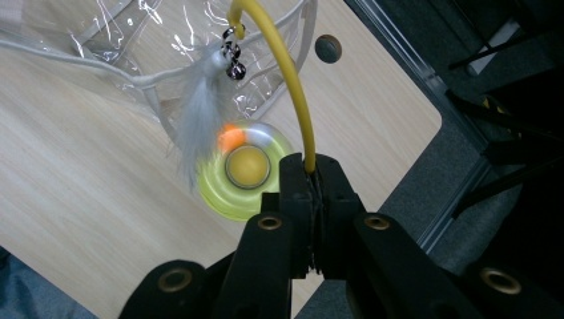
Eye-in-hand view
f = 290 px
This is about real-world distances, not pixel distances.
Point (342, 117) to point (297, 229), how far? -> 427mm
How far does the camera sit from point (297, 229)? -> 82mm
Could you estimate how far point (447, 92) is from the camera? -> 1356mm
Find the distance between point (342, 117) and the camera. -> 488mm
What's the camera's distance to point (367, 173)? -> 497mm
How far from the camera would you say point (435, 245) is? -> 1343mm
